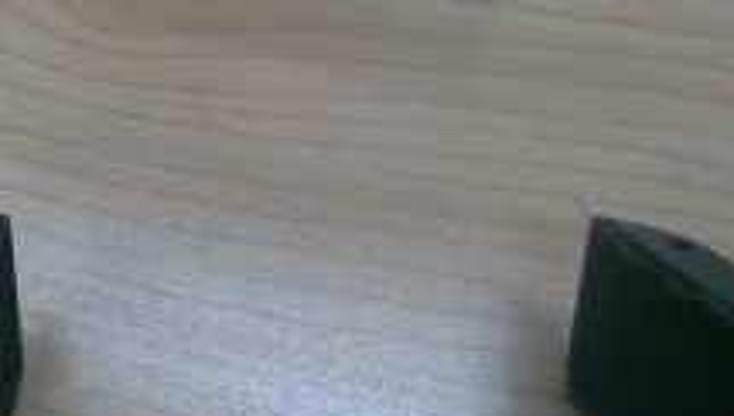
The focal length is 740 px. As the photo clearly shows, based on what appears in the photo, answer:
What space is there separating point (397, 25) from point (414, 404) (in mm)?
69

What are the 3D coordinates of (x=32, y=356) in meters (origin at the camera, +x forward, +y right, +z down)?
(0.098, -0.047, 0.021)

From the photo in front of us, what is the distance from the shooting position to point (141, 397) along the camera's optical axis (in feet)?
0.320

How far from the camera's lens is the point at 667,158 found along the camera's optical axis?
0.431 ft

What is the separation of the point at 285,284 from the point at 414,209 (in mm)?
24

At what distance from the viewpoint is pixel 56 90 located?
12.0 centimetres

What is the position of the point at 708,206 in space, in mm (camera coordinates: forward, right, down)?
(128, 53, 0)

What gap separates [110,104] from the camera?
121mm

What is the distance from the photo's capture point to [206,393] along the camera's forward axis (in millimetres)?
99

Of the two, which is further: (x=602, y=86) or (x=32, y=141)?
(x=602, y=86)

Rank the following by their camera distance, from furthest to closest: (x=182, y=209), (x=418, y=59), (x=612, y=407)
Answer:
(x=418, y=59)
(x=182, y=209)
(x=612, y=407)

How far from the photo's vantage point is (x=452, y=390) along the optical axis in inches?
4.16

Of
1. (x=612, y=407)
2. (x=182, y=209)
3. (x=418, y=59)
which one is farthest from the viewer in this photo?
(x=418, y=59)

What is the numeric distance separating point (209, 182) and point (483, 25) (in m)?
0.059

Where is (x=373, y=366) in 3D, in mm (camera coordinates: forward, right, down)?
(106, 1, 22)

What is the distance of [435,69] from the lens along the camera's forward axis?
134 mm

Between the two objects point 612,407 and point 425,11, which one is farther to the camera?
point 425,11

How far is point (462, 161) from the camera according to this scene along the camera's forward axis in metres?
0.125

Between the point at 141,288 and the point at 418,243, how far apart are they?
0.042m

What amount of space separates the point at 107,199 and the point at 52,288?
0.055ft

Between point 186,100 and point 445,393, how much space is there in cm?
6.3

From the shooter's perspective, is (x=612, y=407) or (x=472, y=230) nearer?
(x=612, y=407)

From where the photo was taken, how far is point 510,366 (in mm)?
109
